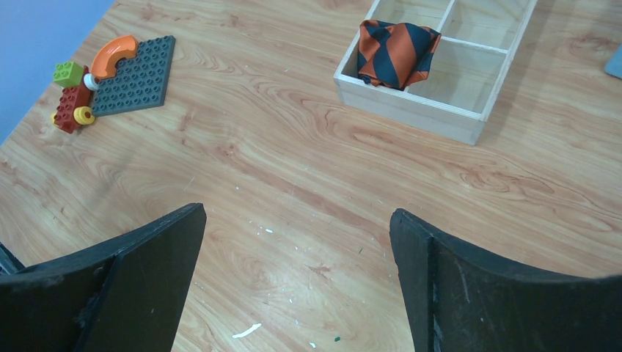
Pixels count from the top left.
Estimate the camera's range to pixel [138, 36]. Pixel [138, 36] sits about 54.3 cm away.
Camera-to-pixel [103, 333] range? Somewhere near 7.6 cm.
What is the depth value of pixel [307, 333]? About 31.2 cm from the camera.
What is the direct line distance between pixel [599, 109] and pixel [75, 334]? It's about 43.3 cm.
